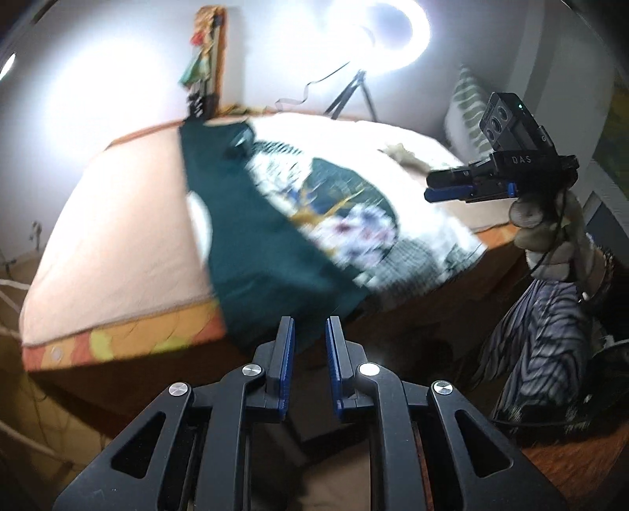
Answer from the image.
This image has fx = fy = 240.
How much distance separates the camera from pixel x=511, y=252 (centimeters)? 42.0 cm
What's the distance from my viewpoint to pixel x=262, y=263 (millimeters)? 216 mm
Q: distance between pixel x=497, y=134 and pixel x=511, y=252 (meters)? 0.466 m
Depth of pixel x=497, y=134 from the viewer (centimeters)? 11.2 cm
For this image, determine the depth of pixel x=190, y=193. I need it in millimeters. 275 mm
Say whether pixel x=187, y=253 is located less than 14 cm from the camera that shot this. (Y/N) N
